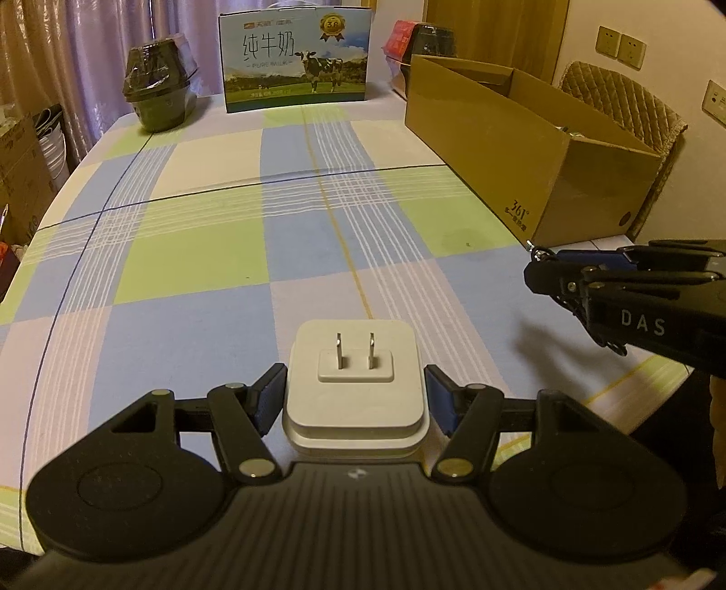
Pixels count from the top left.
From the look of it, the spot at x=612, y=222 is 0.330 m from the camera.
The range offset of the spot at x=408, y=203 beyond the spot at x=503, y=511 is 0.319 m.
The range from the camera to the spot at x=527, y=130 is 0.269 m.
The depth of the spot at x=262, y=294 is 0.263 m.
The depth at the spot at x=233, y=171 is 0.398 m.
The spot at x=403, y=142 sits 0.477 m from the camera.
